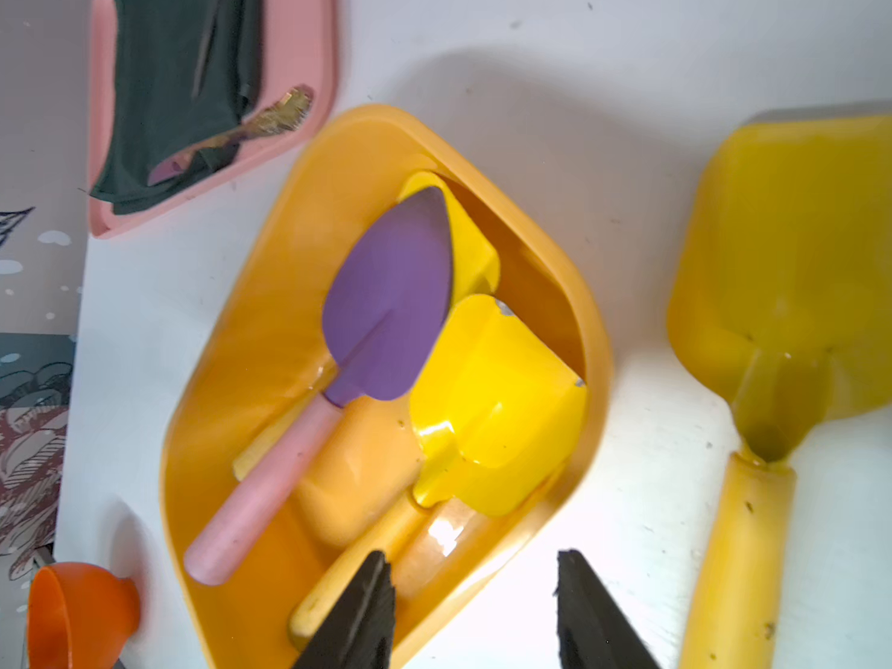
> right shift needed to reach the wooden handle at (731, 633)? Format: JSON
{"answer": true}
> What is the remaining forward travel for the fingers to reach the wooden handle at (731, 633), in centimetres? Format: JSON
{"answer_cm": 0.9}
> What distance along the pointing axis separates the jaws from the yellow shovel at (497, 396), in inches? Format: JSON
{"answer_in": 2.4}
